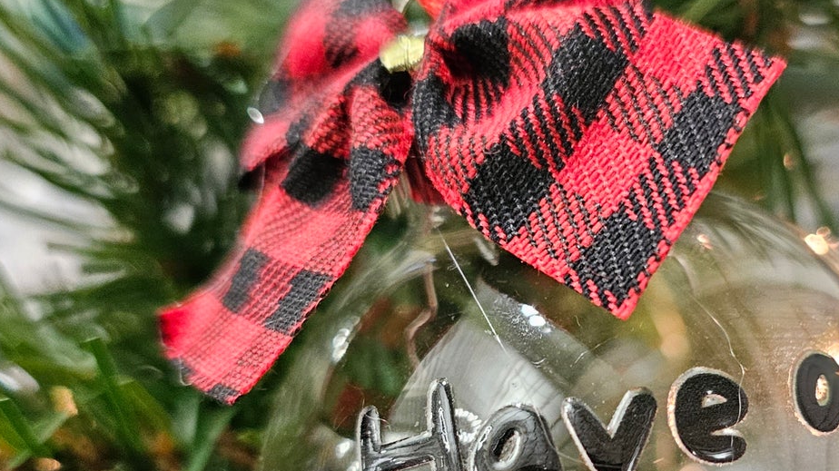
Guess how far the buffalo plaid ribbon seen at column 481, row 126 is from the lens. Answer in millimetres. 164 millimetres
